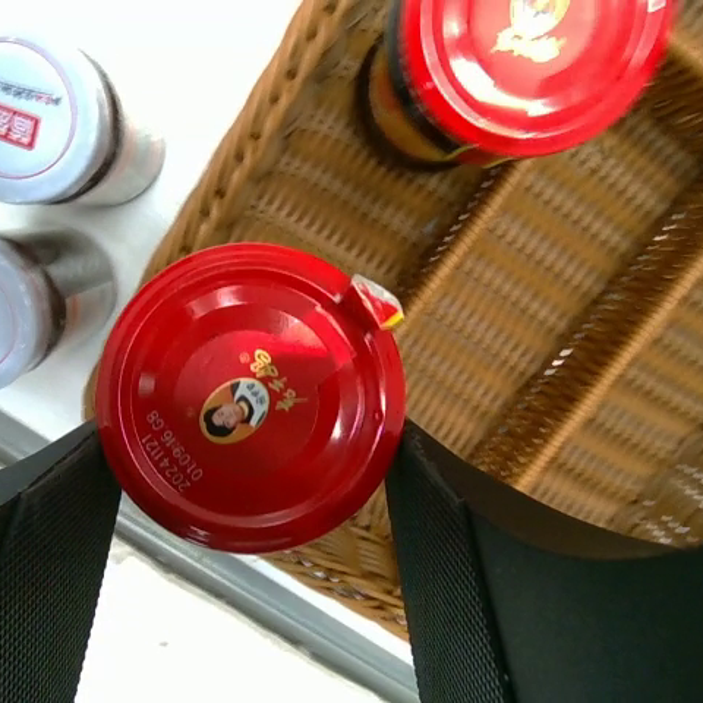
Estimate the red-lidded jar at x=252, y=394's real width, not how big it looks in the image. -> The real width of the red-lidded jar at x=252, y=394 is roughly 6.5 cm.
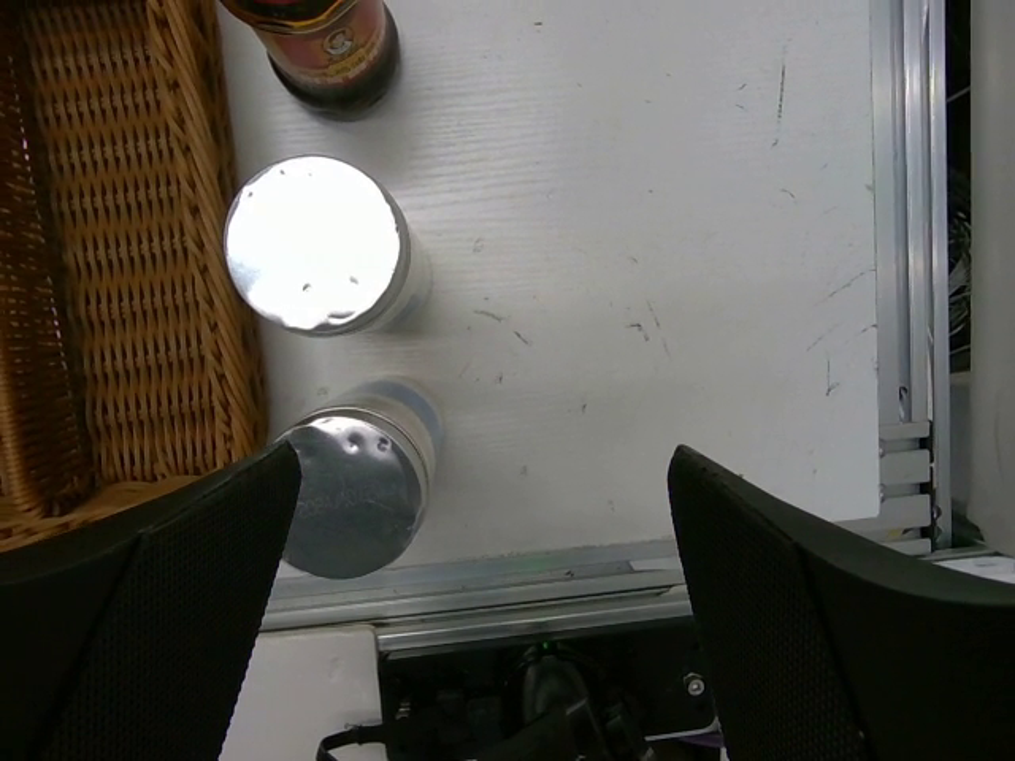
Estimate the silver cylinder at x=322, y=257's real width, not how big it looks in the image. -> The real width of the silver cylinder at x=322, y=257 is roughly 5.7 cm.
